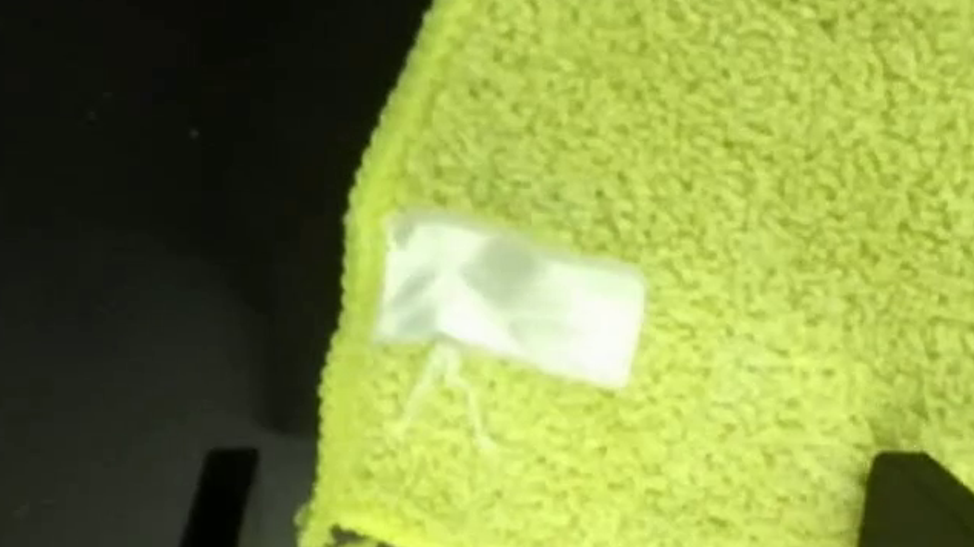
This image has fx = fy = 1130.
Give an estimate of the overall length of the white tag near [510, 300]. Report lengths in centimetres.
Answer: It comes to about 4 centimetres.
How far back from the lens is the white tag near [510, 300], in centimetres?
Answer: About 16 centimetres from the camera.
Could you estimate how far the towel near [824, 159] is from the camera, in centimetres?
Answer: Maybe 15 centimetres.
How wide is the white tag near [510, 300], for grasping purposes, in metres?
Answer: About 0.02 metres, judging by the image.
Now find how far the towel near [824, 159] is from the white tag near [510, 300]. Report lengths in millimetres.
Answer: It comes to 47 millimetres.
